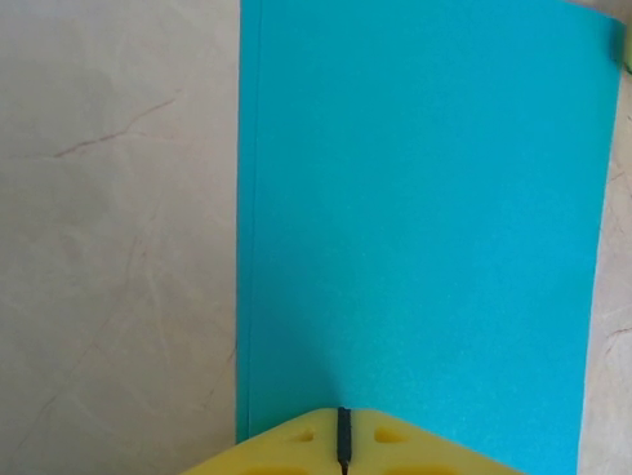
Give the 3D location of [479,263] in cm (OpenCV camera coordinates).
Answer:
(3.5, 0.6, 10.7)

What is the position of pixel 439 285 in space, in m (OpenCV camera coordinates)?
(0.025, 0.010, 0.102)

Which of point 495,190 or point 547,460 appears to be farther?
point 547,460

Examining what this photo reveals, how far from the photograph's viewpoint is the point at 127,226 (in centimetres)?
7.0

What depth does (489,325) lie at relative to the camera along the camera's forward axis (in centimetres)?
11.2

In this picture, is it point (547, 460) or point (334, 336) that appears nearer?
point (334, 336)

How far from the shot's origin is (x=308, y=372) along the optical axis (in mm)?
88

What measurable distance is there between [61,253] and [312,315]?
40 millimetres

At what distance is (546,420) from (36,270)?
0.124m

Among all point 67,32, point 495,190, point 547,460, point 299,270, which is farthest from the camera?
point 547,460

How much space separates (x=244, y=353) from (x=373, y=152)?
4.0cm

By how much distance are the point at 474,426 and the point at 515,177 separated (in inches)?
2.26

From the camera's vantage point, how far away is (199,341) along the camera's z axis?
78 mm

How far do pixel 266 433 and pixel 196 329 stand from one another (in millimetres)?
20

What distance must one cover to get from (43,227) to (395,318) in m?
0.061

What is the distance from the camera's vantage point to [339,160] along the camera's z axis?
8.6 cm

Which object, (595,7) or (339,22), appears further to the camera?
(595,7)

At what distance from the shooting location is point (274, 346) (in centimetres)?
8.4

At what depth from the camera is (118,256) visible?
70 millimetres

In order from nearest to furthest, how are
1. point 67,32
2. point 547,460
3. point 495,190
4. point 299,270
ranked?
point 67,32, point 299,270, point 495,190, point 547,460

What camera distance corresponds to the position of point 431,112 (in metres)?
0.094

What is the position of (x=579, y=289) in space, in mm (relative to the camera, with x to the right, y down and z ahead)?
(69, 14, 128)

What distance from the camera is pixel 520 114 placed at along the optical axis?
10.7 centimetres
